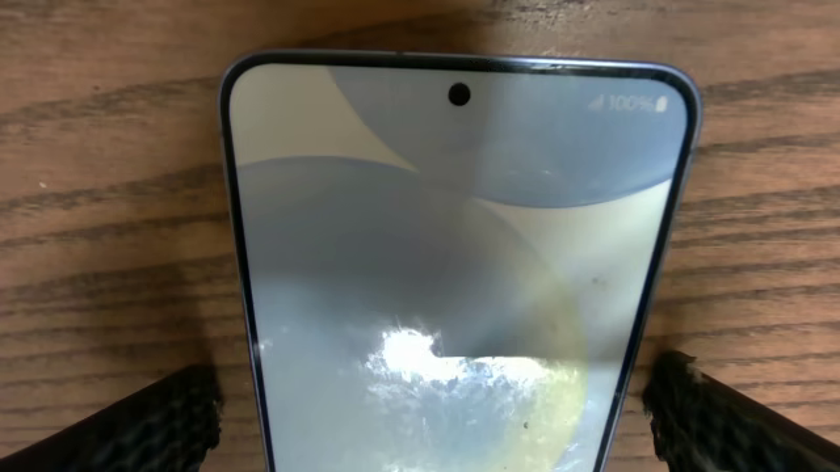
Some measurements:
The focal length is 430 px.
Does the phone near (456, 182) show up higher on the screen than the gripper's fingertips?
yes

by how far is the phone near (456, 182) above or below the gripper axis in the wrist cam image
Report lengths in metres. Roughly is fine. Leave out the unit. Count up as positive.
+0.05

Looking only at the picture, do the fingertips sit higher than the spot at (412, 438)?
yes

